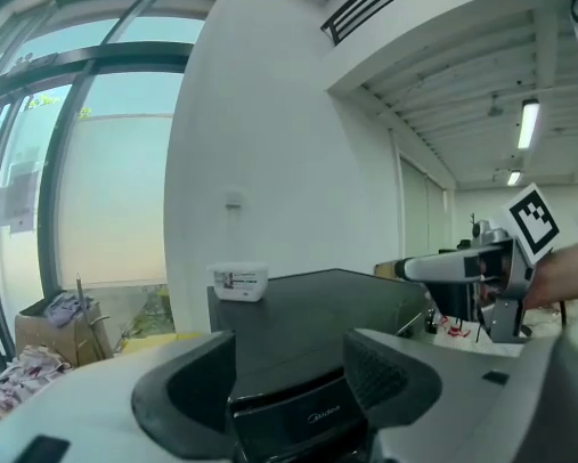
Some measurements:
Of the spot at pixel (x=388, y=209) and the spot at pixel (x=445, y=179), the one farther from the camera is the spot at pixel (x=445, y=179).
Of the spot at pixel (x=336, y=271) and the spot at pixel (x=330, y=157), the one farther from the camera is the spot at pixel (x=330, y=157).
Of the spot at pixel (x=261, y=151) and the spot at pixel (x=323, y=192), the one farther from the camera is the spot at pixel (x=323, y=192).
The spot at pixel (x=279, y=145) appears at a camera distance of four feet.
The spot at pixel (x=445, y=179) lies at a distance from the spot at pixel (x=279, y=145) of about fourteen feet.
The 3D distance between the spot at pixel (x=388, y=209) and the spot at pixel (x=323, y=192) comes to three feet.
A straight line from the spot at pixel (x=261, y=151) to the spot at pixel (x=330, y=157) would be two feet long.
